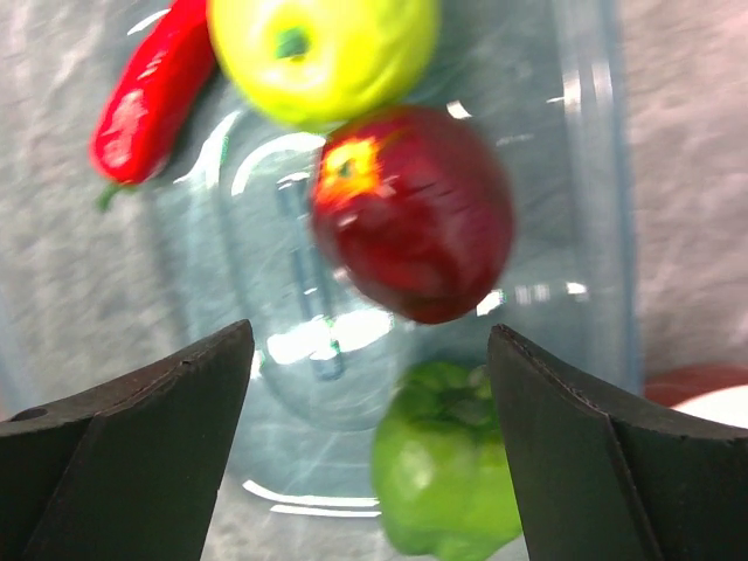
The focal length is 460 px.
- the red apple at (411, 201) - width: 71 millimeters.
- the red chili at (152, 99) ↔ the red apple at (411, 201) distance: 141 millimeters.
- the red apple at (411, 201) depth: 139 millimeters.
